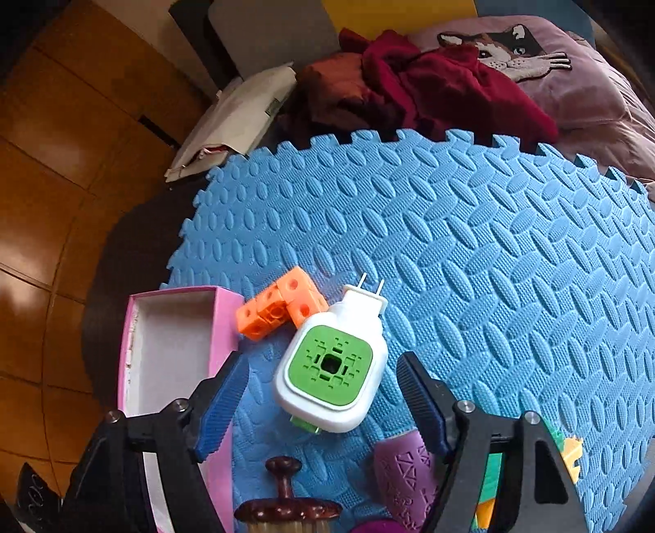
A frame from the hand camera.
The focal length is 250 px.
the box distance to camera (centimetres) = 23.1
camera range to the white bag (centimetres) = 39.4
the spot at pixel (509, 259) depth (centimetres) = 12.8
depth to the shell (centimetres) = no shell in view
